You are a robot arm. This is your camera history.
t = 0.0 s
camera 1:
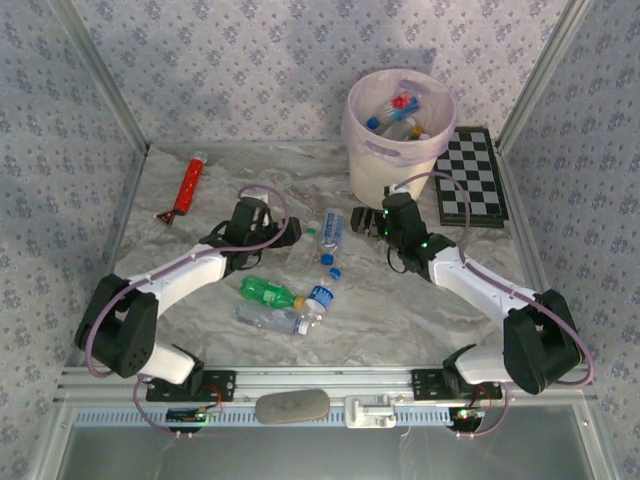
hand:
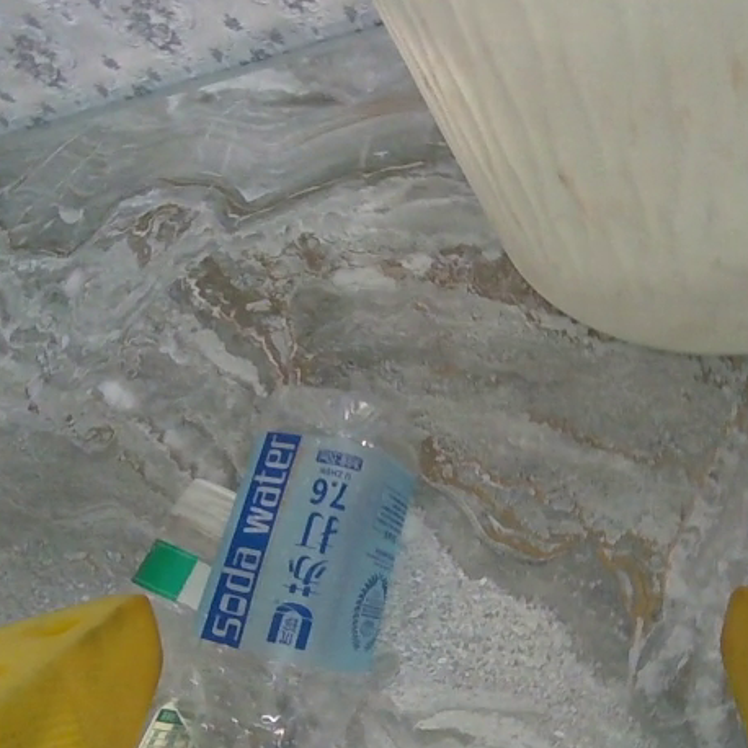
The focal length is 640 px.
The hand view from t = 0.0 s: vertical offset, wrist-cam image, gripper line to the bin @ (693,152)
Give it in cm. up: 5.7 centimetres
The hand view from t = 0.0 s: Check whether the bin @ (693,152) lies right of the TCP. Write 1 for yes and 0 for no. 1
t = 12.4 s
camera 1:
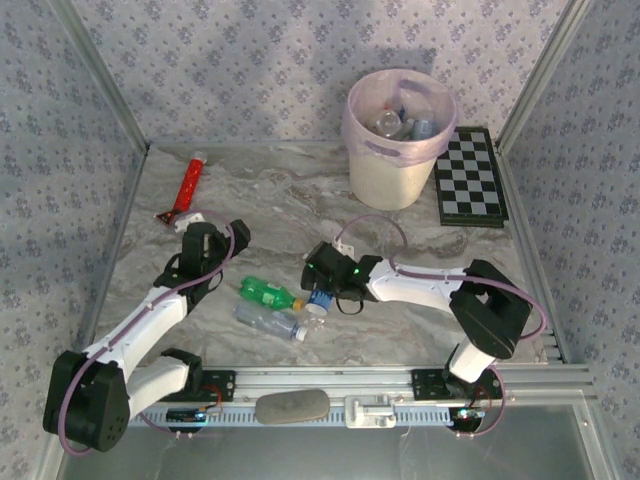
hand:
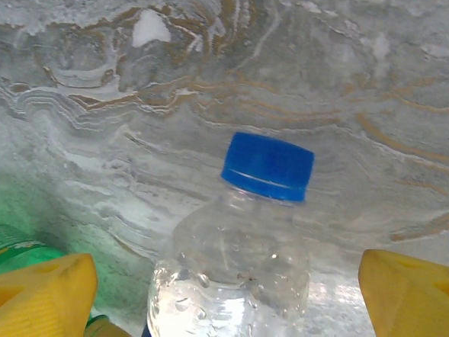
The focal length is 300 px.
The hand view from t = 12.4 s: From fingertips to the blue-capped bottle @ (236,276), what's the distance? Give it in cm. 1.3 centimetres
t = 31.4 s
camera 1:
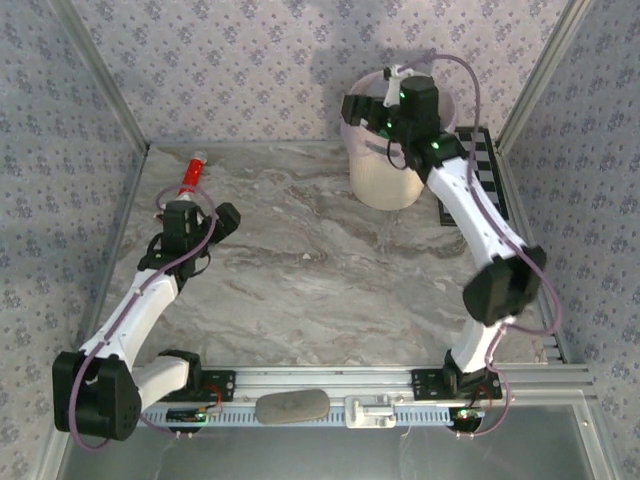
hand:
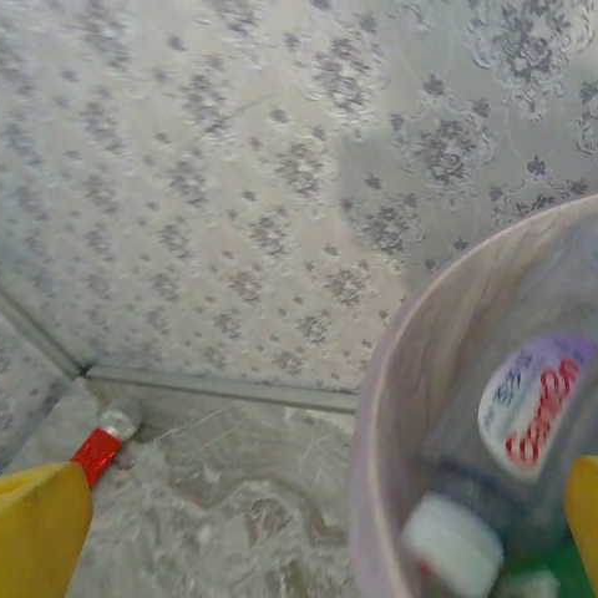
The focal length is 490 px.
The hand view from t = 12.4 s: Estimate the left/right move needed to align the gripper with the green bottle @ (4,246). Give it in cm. left: 10.5 centimetres
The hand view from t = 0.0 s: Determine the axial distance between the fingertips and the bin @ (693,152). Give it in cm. 9.0 centimetres
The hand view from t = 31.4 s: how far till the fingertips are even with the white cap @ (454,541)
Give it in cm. 3.5 centimetres
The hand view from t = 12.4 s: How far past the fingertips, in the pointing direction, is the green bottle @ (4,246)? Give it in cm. 3.8 centimetres
